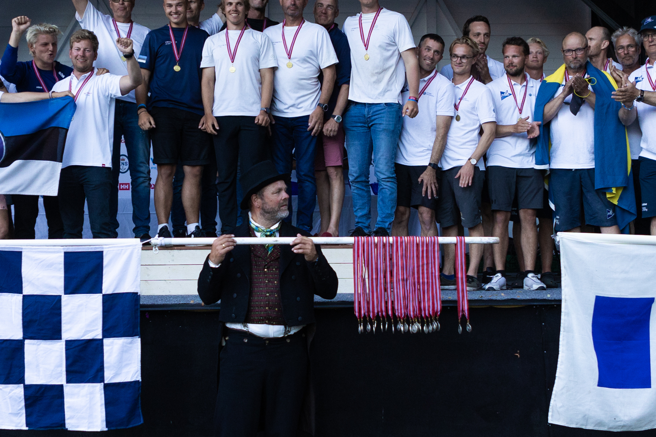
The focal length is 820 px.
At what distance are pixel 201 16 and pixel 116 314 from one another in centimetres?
700

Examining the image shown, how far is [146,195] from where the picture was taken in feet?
20.7

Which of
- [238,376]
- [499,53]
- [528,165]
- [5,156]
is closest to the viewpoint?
[238,376]

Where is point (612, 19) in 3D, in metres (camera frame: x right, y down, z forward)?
(3.12, -2.20, 9.40)

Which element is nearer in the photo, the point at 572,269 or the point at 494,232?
the point at 572,269

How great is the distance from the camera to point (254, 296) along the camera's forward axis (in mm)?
4465

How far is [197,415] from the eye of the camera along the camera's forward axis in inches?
194

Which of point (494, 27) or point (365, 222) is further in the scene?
point (494, 27)

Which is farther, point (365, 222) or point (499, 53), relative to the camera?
point (499, 53)

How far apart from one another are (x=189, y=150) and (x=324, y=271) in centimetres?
224

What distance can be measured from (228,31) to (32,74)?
1541mm

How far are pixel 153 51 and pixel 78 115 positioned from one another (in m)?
0.91

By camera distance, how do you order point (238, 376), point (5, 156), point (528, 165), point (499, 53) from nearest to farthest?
point (238, 376) < point (5, 156) < point (528, 165) < point (499, 53)

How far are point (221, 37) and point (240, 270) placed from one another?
2394 mm

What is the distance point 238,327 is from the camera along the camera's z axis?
4.51 metres

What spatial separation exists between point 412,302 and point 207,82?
8.51 ft

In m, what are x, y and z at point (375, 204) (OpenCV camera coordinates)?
(0.57, -0.17, 10.06)

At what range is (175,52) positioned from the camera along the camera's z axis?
632 centimetres

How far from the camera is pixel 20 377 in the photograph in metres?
4.42

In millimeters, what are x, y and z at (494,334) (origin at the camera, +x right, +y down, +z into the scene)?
(1007, 701, 5056)

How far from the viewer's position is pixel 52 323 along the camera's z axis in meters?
4.42

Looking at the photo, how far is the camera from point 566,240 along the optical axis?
444 centimetres

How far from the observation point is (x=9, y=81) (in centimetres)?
618
